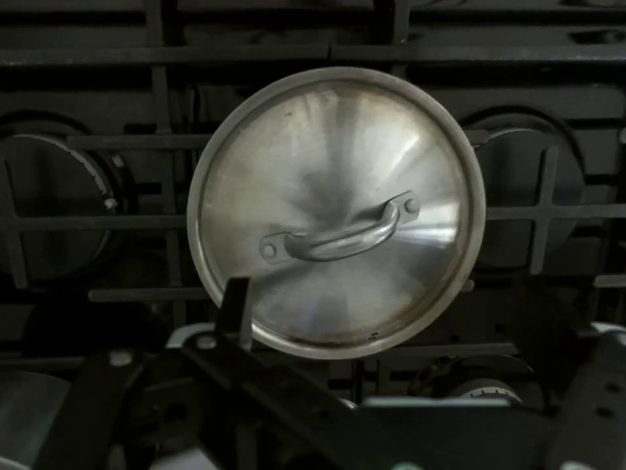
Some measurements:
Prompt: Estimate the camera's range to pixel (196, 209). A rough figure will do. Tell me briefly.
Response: In this image, the depth of pixel (196, 209) is roughly 30 cm.

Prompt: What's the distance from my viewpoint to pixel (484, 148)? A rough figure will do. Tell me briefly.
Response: The range from the camera to pixel (484, 148) is 34 cm.

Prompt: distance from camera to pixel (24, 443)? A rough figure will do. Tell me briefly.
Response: In this image, the depth of pixel (24, 443) is roughly 25 cm.

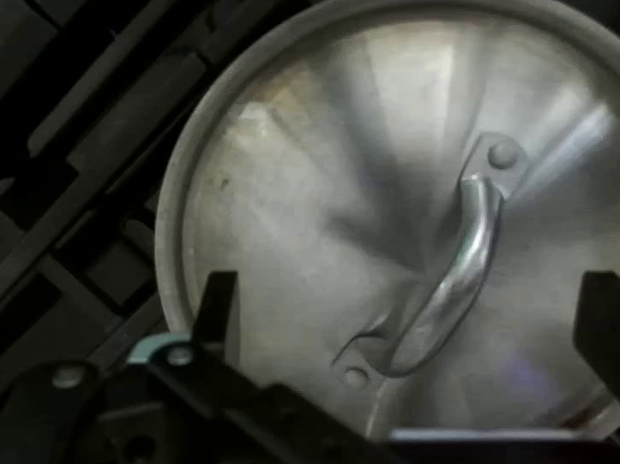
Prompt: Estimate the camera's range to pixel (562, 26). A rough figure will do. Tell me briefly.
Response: In this image, the depth of pixel (562, 26) is roughly 20 cm.

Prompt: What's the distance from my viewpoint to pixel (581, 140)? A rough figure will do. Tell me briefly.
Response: The range from the camera to pixel (581, 140) is 21 cm.

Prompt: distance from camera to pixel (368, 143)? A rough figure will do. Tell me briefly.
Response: In this image, the depth of pixel (368, 143) is roughly 22 cm.

